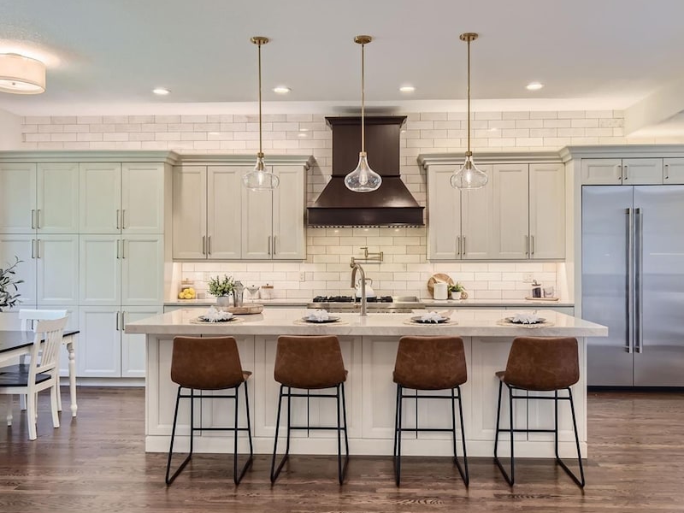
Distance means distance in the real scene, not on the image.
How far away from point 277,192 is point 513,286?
2.82 meters

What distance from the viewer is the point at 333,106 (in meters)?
6.31

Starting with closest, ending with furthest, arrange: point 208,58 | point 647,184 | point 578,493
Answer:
point 578,493 < point 208,58 < point 647,184

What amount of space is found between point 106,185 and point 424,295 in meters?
3.64

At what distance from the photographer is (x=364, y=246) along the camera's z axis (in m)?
6.51

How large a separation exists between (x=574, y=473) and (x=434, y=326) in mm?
1265

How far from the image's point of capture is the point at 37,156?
6024 millimetres

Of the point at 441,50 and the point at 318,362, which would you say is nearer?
the point at 318,362

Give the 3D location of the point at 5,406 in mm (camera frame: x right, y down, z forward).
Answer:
(-3019, 1347, 5131)

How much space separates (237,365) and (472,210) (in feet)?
11.5

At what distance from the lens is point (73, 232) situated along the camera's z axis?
6.01 meters

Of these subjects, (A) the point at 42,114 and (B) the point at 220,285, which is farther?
(A) the point at 42,114

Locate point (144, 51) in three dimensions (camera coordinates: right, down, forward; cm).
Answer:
(-153, -159, 447)

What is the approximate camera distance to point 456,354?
11.2ft

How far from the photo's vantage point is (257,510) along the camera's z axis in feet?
10.1

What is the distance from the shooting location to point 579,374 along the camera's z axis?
11.4 feet

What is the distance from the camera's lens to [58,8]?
12.1ft

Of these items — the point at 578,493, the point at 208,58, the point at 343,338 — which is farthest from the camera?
the point at 208,58

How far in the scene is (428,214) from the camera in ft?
20.3

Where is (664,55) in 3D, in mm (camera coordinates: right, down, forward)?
(2543, -1585, 4524)

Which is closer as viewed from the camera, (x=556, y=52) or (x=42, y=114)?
(x=556, y=52)

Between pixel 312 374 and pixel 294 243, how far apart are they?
2881 millimetres

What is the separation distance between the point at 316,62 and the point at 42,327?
299 centimetres
